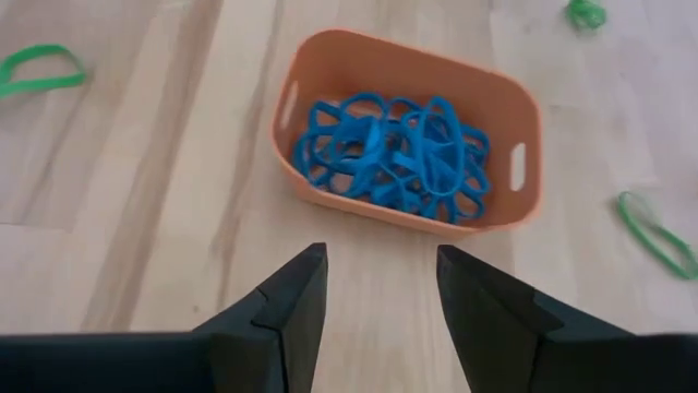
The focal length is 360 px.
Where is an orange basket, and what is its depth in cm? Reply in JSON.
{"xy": [347, 63], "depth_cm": 23.3}
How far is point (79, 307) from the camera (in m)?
0.192
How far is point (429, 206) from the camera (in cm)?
22.1
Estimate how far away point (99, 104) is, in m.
0.236
